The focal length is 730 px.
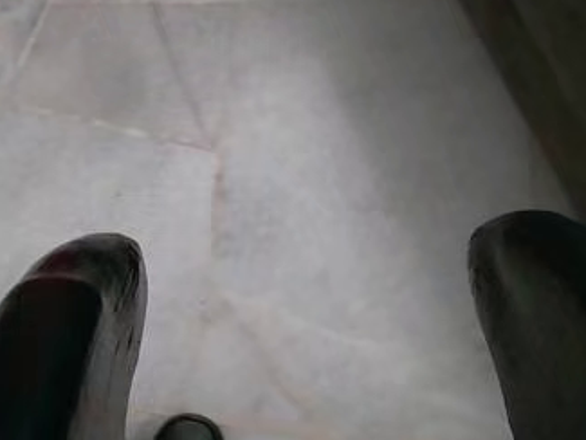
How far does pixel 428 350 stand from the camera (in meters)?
0.66

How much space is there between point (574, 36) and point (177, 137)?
37.1 centimetres

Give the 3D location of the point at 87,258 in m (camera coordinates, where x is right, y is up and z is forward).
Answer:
(-0.024, -0.004, 0.083)

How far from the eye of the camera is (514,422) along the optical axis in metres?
0.09

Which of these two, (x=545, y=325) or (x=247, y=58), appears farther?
(x=247, y=58)

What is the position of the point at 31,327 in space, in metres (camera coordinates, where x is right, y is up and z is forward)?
(-0.025, -0.010, 0.068)

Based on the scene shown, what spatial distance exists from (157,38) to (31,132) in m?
0.15

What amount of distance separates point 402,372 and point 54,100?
0.41 m

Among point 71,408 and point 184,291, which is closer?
point 71,408

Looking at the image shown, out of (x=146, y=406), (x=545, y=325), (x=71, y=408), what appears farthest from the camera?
(x=146, y=406)

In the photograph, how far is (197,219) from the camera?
676 mm

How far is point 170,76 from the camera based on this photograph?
0.69 metres

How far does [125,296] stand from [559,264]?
5.0 centimetres

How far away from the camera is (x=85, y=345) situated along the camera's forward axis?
2.67 inches

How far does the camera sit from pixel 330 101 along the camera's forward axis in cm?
69.3

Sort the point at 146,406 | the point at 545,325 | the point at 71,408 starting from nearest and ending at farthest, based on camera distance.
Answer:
the point at 71,408 → the point at 545,325 → the point at 146,406

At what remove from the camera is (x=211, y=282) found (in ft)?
2.19

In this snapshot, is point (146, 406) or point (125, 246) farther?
point (146, 406)

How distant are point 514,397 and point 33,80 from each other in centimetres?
67.4

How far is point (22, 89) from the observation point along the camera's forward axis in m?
0.69

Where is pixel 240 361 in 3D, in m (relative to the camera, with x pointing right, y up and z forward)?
(-0.049, -0.128, 0.660)

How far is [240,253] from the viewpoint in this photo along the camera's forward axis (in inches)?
26.49

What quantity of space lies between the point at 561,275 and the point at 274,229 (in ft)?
1.96
